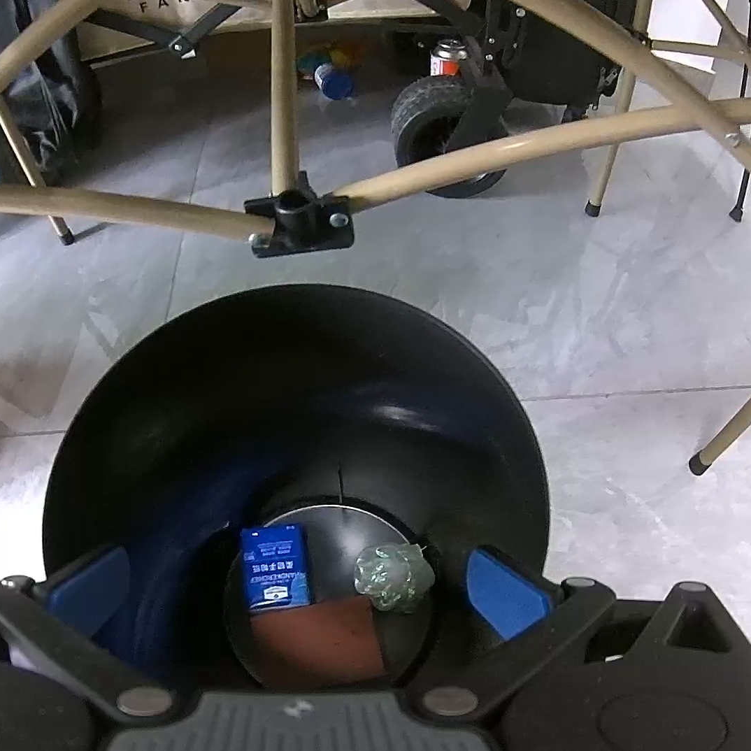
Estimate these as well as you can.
the blue packet width (real): 54 mm
estimated 3D distance, the black round trash bin seen at x=269, y=403 to the blue packet seen at x=273, y=557: 170 mm
the black round trash bin-the blue packet closer to camera: The black round trash bin
